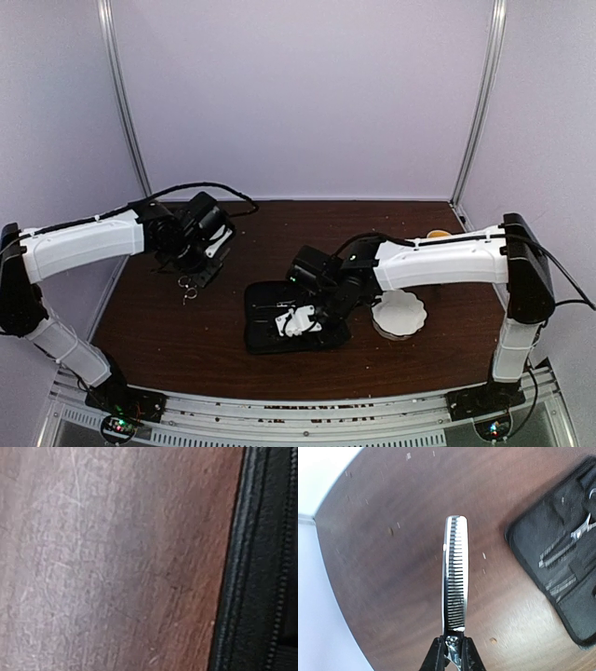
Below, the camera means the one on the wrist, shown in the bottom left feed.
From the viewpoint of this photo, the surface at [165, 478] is 5.4 inches away.
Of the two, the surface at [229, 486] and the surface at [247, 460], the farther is the surface at [229, 486].
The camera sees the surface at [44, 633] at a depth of 5.6 inches.
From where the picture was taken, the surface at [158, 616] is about 5.4 inches away.
